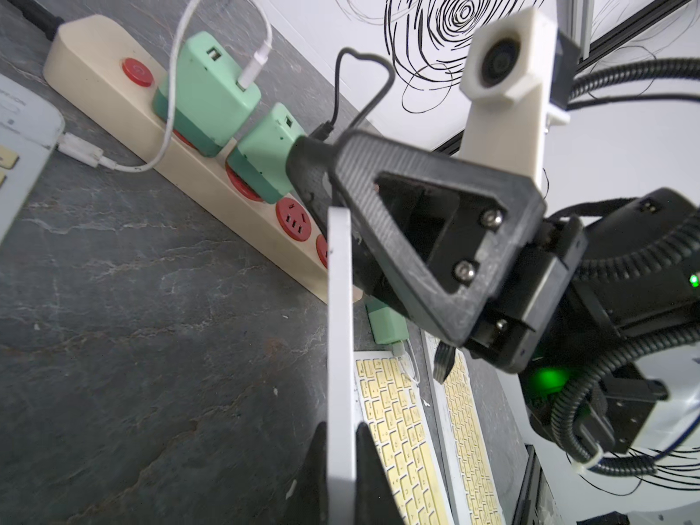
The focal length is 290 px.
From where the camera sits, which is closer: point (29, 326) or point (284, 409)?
point (29, 326)

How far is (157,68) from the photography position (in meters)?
0.183

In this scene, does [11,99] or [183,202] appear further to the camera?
[183,202]

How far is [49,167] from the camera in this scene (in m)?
0.141

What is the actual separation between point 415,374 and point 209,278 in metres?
0.266

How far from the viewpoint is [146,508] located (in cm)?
12.0

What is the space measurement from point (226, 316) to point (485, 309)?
0.150 meters

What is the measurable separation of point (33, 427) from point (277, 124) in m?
0.166

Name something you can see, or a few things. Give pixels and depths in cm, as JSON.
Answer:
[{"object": "power strip", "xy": [104, 91], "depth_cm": 15.5}]

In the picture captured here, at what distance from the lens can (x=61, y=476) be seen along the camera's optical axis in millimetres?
106

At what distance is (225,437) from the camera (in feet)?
0.515

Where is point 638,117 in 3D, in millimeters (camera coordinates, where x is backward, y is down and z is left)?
(-646, -291, -619)

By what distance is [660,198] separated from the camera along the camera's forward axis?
0.494 ft

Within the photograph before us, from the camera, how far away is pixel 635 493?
1.908ft

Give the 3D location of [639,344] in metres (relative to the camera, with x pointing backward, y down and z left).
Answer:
(-0.157, 0.040, -0.152)

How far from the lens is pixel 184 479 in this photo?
0.135 metres

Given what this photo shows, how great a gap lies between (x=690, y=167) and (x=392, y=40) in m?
0.629
